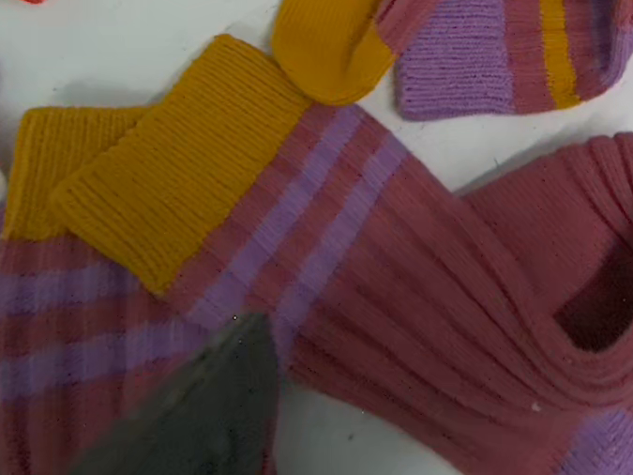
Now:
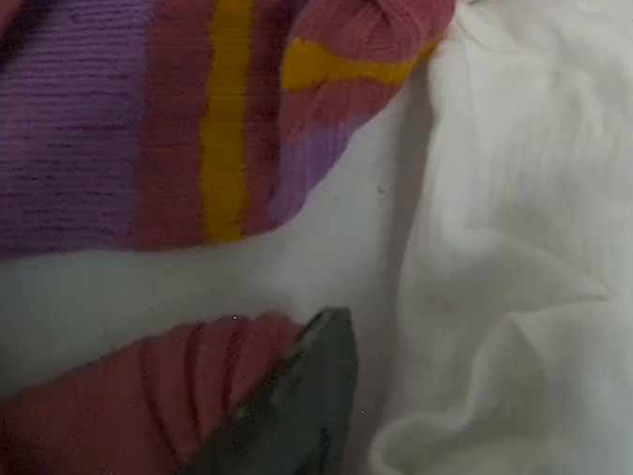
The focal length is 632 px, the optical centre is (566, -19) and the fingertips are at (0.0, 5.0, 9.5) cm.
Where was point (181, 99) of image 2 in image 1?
[528, 20]
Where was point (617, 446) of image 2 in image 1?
out of view
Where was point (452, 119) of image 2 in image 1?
out of view
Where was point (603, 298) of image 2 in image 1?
out of view
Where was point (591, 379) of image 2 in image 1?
out of view
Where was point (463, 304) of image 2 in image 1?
out of view
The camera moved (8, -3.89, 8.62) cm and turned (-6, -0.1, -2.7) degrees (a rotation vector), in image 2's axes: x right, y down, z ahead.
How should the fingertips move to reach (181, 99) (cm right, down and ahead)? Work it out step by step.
In image 1: (528, 20)
Lens distortion: small
Without the rotation = (528, 20) rotated by (6, 0.1, 2.7) degrees = (529, -48)
Shift in x = 529 − 181 = 348 px
Pixels from centre = 529 − 566 = -37 px
Depth = (focal length × move right − pixels from centre × move ahead) ÷ shift = (632 × 8 − (-37) × 8.62) ÷ 348 = (5056 − (-318.94)) ÷ 348 = 5374.94 ÷ 348 = 15.4 cm
Right of the camera ≈ -9.3 cm
Down from the camera ≈ 2.7 cm
Offset = (right, down, depth) − fingertips = (-9.3, 2.7, 15.4) − (0.0, 5.0, 9.5) = (-9.3, -2.3, 5.9) cm
Would the fingertips close on that exact spot? no
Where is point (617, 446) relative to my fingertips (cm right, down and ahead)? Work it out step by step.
In image 1: out of view, so can't triangulate
Estimated depth ≈ 13.6 cm
Right of the camera ≈ 1.1 cm
Down from the camera ≈ 9.4 cm
Offset = (right, down, depth) − fingertips = (1.1, 9.4, 13.6) − (0.0, 5.0, 9.5) = (1.1, 4.4, 4.1) cm
Would the fingertips close on that exact spot? no
